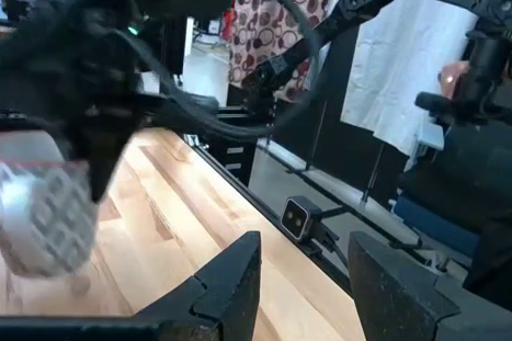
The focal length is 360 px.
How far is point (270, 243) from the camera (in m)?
0.46
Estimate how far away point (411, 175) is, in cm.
141.9
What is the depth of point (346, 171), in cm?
246.0
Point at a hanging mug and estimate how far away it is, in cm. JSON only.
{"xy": [34, 215], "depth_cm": 24.5}
